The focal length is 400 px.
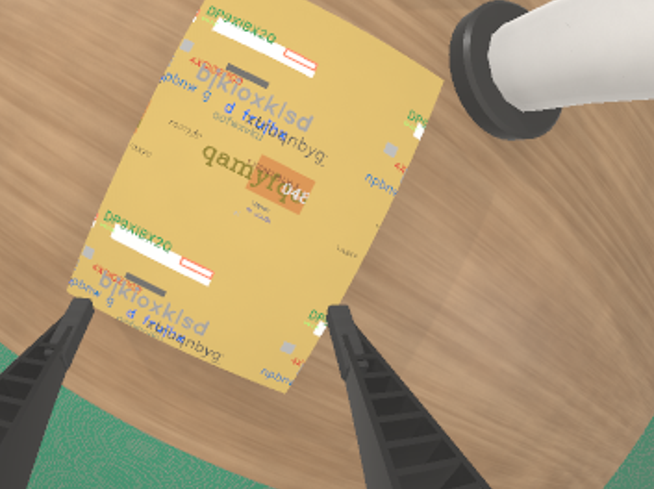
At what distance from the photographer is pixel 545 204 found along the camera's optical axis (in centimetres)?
25.6

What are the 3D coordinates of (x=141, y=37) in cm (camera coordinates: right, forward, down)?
(-9.7, 17.6, -11.3)

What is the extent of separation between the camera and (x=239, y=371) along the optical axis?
191mm

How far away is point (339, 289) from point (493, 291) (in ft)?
0.413

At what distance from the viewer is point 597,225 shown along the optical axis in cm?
27.5

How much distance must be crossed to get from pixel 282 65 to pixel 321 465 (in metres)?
0.254

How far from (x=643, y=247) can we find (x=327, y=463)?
1.105 feet

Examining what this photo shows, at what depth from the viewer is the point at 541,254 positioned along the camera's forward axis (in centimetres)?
26.3

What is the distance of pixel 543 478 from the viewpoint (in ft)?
1.074

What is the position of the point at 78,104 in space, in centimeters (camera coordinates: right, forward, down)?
(-13.3, 17.4, -7.6)

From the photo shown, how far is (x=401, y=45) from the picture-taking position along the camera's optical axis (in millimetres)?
211

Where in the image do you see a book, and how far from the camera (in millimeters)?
(254,180), 175 millimeters

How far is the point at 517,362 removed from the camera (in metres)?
0.276

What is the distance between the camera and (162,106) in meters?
0.158
